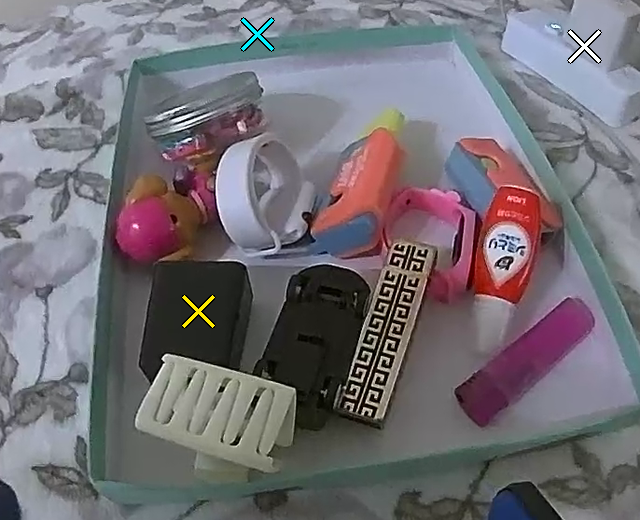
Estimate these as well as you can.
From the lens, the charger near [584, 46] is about 0.36 m away.
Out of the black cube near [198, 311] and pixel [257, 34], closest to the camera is the black cube near [198, 311].
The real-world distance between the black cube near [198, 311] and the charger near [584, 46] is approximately 0.32 m.
